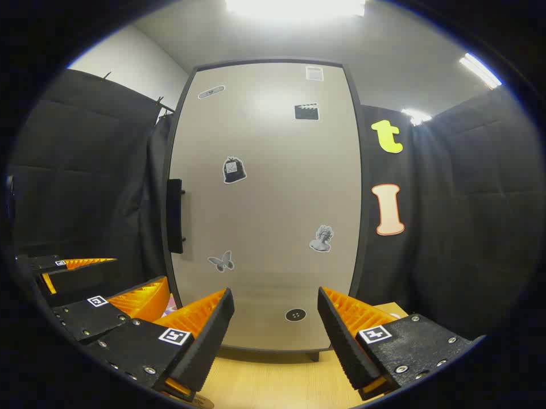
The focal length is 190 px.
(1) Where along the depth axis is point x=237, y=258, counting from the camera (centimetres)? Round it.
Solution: I'd say 30 centimetres.
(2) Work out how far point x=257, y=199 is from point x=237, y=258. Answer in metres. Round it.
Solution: 0.12 metres or so.
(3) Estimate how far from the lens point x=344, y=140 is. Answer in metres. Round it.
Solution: About 0.28 metres.
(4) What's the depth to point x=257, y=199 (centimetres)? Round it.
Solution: I'd estimate 30 centimetres.
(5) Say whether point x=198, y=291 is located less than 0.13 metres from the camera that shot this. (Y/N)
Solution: N
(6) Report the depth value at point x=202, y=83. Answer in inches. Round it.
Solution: Looks like 12 inches.
